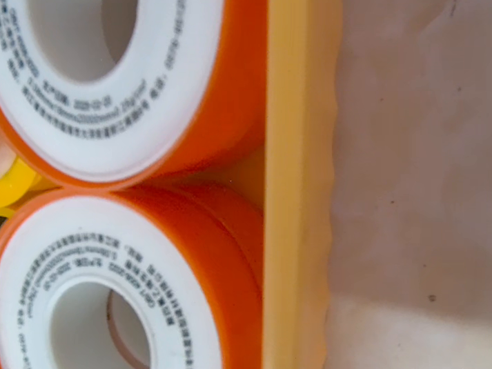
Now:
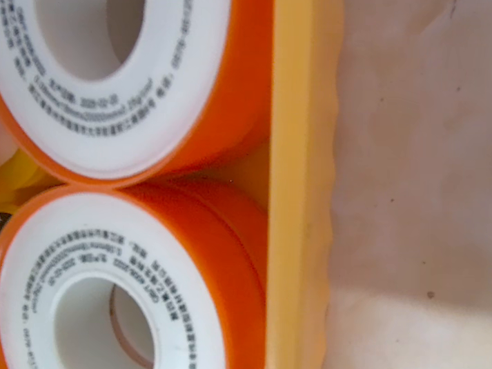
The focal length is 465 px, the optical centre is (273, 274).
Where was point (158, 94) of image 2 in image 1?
[151, 95]
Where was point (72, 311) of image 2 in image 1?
[67, 316]
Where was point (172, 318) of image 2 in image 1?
[169, 323]
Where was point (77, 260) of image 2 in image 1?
[72, 264]
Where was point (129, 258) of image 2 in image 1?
[124, 262]
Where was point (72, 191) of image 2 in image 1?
[67, 194]
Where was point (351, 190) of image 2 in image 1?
[351, 193]
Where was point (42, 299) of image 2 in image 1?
[37, 304]
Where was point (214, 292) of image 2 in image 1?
[211, 296]
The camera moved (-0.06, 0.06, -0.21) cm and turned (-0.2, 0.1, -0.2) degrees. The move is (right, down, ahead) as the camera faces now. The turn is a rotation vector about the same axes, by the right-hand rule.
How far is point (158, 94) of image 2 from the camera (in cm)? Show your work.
Match in image 1: (151, 95)
Lens distortion: small, but non-square pixels can throw off triangulation
Estimated depth ≈ 9.8 cm
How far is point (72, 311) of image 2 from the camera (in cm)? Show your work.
Match in image 1: (67, 316)
Lens distortion: small
Corrected for the turn = (67, 316) rotated by (0.2, -0.1, 0.2) degrees = (66, 314)
Parallax in x = 66 − 72 = -6 px, too small to triangulate
Estimated depth ≈ 12.0 cm
